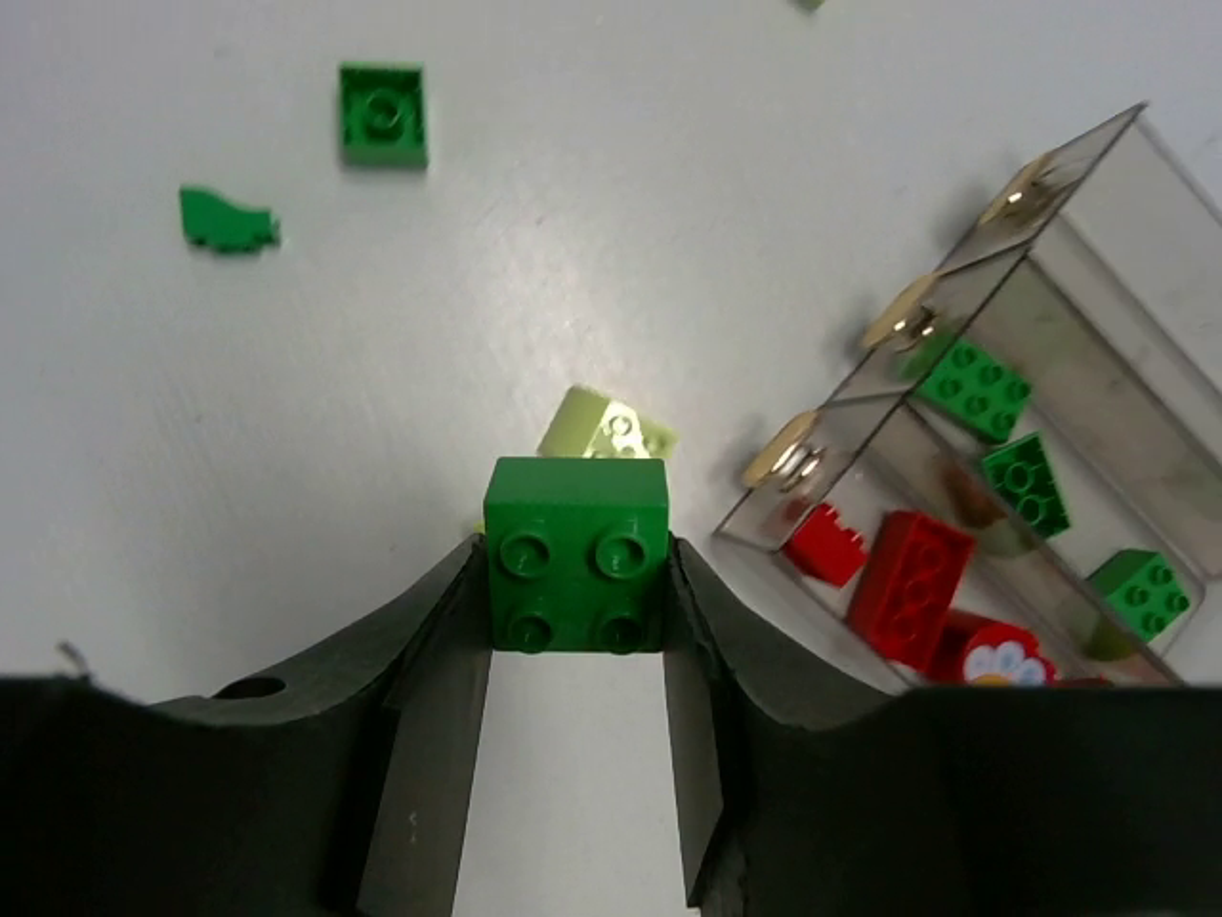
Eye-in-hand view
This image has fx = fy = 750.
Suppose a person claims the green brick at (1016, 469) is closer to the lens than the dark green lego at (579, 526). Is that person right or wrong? wrong
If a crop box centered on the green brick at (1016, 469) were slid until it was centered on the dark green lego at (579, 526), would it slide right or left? left
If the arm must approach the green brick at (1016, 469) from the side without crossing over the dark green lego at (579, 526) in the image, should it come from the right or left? right
